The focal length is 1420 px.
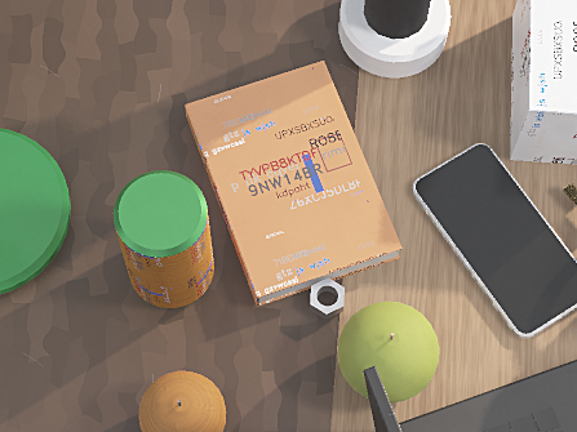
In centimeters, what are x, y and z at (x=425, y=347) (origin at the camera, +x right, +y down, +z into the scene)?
(9.8, 9.5, 102.0)

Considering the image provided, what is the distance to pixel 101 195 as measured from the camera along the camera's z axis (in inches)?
44.46

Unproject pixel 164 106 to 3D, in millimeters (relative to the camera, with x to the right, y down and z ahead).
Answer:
(-101, -89, 1159)

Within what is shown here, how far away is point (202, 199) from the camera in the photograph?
998 millimetres

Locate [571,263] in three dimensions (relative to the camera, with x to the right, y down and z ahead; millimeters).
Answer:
(219, 37, 1101)

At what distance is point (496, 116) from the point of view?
3.796 feet

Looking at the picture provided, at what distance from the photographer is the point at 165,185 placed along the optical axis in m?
1.000

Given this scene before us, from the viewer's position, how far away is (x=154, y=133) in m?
1.150

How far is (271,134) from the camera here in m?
1.125

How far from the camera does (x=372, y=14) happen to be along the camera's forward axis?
3.701 ft

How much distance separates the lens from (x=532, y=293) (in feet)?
3.582

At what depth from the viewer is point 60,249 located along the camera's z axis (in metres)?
1.112
